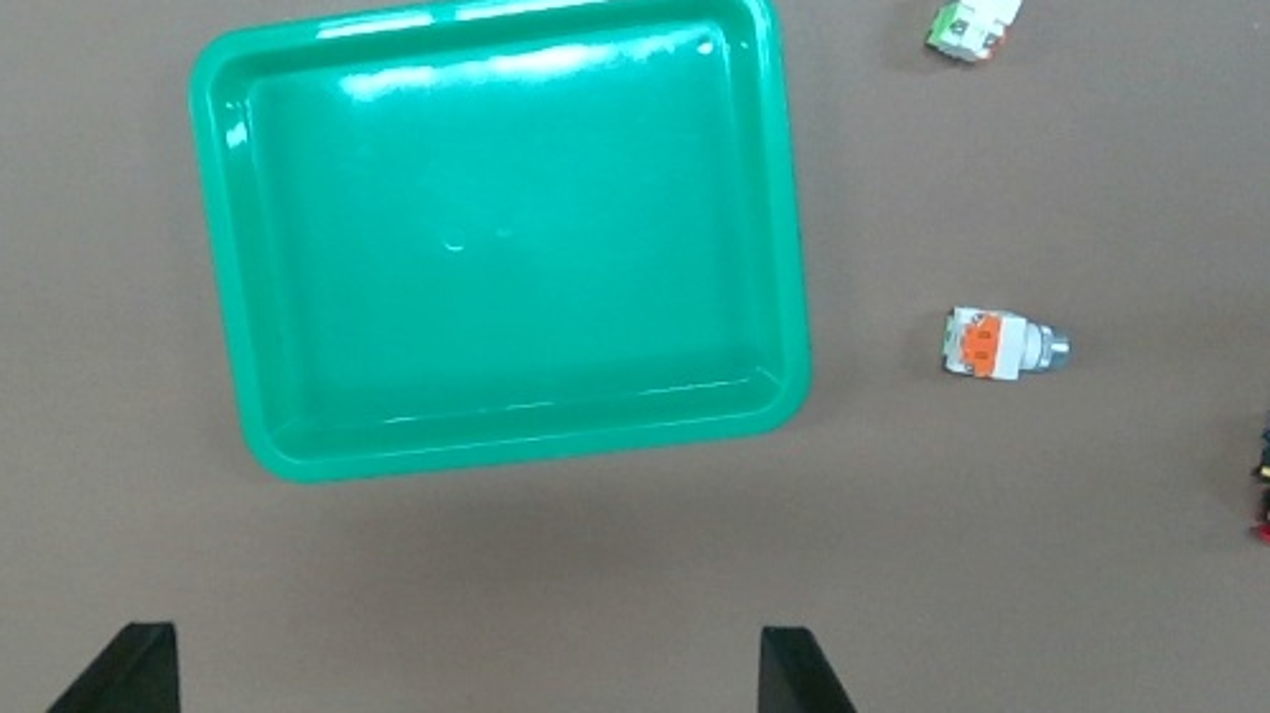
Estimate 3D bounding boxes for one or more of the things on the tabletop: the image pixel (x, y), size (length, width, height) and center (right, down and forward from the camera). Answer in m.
white orange toy figure: [981, 342], [0.069, 0.039, 0.028], [0.219, -0.010, 0.603] m

